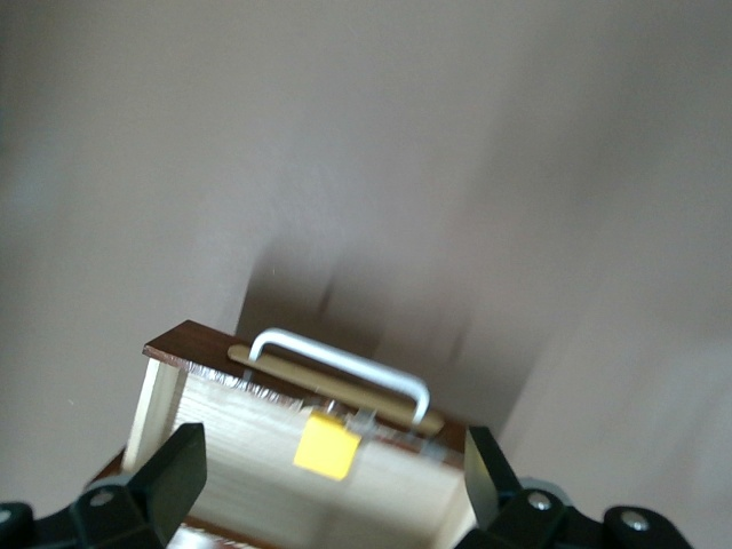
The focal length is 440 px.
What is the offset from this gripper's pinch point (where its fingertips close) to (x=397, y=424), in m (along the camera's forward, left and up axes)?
(0.225, -0.036, -0.071)

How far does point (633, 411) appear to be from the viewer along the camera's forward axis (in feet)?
1.750

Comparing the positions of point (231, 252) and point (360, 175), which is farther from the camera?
point (231, 252)

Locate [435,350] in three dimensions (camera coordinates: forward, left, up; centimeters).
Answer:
(54.3, -8.1, -9.1)

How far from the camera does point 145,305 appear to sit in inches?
22.46

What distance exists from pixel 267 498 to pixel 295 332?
0.621 ft

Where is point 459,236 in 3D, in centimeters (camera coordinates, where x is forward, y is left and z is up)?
(50.5, -10.3, 4.6)

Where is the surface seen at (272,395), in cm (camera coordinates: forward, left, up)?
(37.2, 8.1, -10.0)

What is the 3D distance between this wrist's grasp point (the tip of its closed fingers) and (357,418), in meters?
0.224

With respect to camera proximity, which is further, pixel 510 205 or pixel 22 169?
pixel 22 169

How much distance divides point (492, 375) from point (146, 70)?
0.540m

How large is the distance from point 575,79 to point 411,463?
0.428 metres

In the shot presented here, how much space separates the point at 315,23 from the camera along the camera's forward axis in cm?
46.8

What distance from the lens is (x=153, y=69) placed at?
49.7 cm

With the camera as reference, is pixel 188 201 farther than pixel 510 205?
Yes

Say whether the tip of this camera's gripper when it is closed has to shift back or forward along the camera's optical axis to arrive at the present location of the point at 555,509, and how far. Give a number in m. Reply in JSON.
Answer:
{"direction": "back", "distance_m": 0.063}

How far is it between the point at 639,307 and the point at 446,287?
0.722 feet

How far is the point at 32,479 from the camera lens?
66.3cm

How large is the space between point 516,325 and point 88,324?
21.77 inches

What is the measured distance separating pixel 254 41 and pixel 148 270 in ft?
0.995

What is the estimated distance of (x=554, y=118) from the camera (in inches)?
18.26

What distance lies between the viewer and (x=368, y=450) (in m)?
0.448

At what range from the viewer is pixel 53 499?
66.8cm

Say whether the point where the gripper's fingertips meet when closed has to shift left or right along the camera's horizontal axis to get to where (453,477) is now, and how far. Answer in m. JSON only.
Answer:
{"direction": "right", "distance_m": 0.096}

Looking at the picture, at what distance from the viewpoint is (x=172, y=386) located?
0.441 metres
